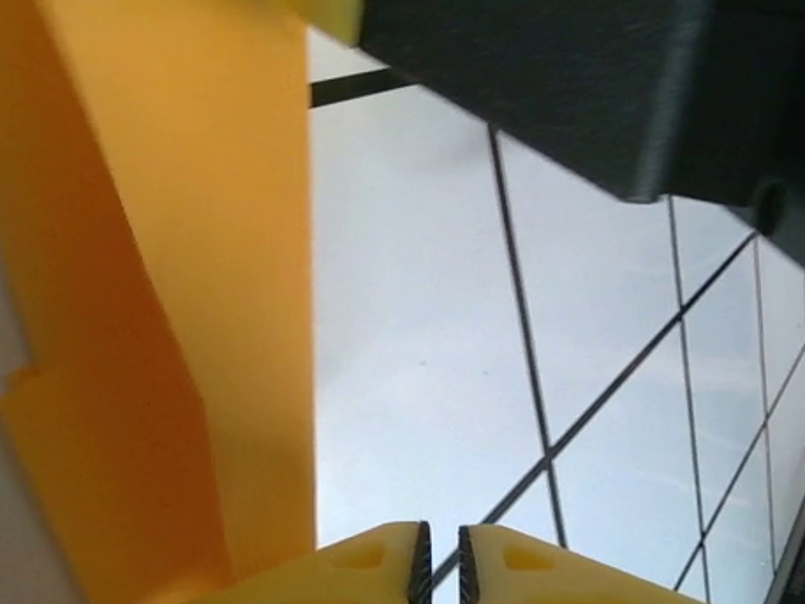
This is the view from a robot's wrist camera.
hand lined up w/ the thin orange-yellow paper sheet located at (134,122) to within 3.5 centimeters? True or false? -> false
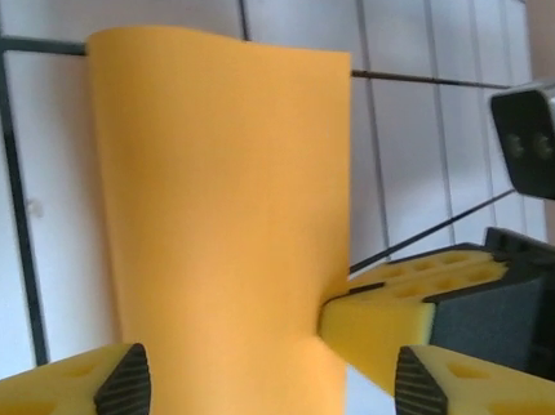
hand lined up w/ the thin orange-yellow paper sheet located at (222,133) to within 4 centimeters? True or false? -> true
